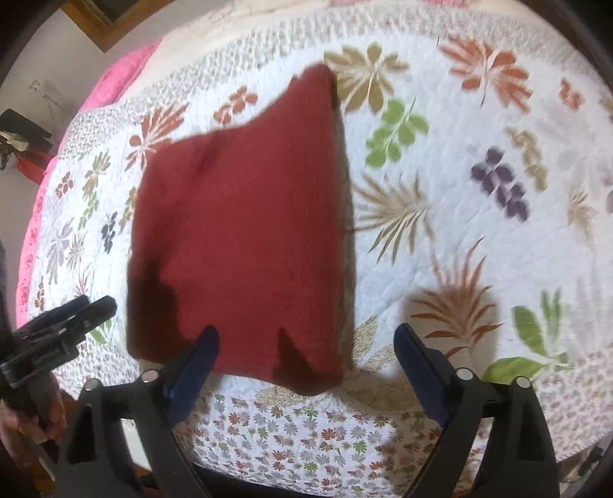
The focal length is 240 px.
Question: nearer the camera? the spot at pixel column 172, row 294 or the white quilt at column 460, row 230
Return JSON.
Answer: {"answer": "white quilt at column 460, row 230"}

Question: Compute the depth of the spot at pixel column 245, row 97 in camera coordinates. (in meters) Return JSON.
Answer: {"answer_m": 0.285}

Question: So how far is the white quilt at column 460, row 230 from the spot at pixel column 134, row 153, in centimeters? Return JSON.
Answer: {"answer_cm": 54.5}

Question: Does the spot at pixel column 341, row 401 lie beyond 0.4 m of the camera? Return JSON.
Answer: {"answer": false}

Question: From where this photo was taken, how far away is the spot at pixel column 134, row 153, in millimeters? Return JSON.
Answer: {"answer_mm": 340}

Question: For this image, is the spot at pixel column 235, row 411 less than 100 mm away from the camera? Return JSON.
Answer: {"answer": false}

